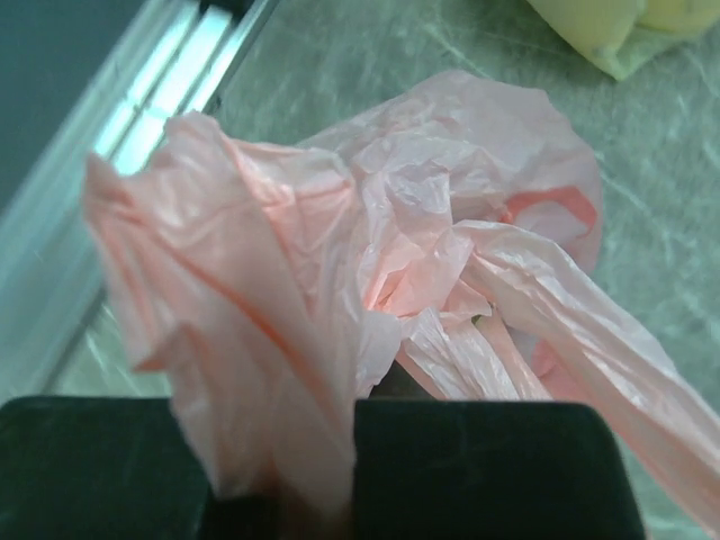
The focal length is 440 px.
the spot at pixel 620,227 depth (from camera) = 0.34 meters.
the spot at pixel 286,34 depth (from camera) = 0.36 meters.
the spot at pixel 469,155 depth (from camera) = 0.24 meters.
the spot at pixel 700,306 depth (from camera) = 0.33 meters.
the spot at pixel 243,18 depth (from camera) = 0.36 meters.
